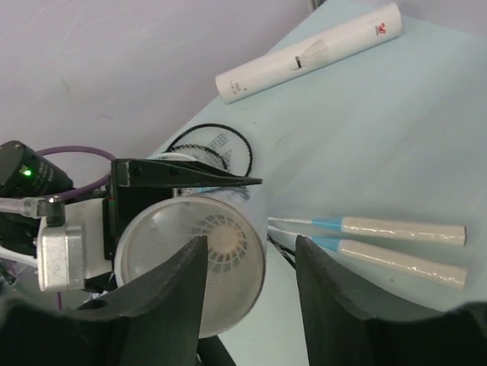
Prompt: The white tube at column 376, row 27 — how wide is it in reality?
Response: 0.062 m or so.

Prompt: Measure longest side of the white tube at column 376, row 27.
Response: Around 0.389 m, longest side.

